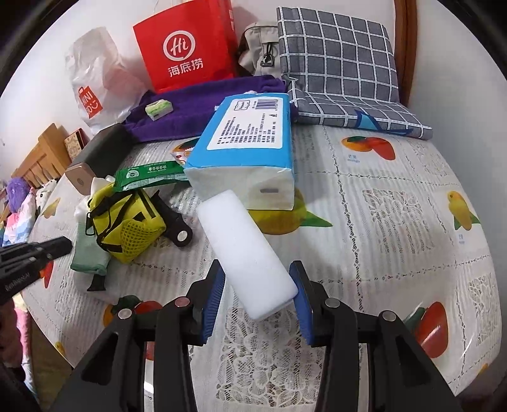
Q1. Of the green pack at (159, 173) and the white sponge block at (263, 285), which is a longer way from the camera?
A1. the green pack

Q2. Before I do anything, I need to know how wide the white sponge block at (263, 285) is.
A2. approx. 2.9 cm

